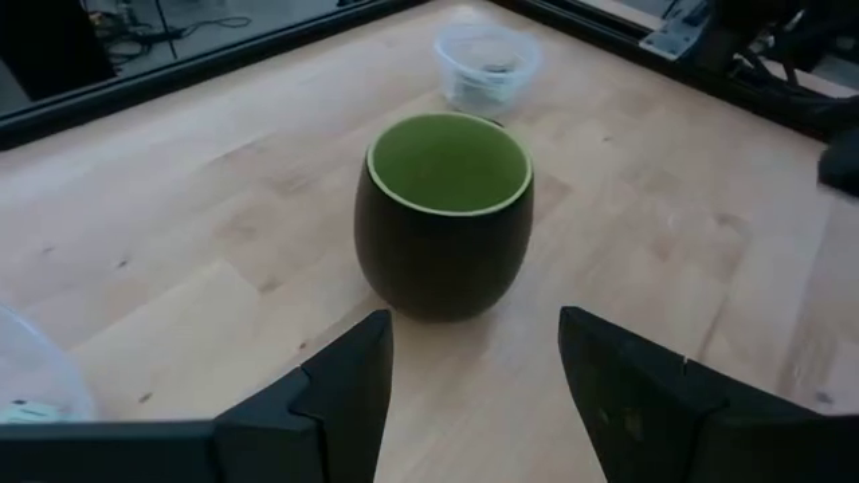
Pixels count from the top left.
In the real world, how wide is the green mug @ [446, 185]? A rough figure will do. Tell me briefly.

I'd put it at 0.09 meters.

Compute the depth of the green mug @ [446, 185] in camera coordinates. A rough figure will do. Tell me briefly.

That's 0.27 meters.

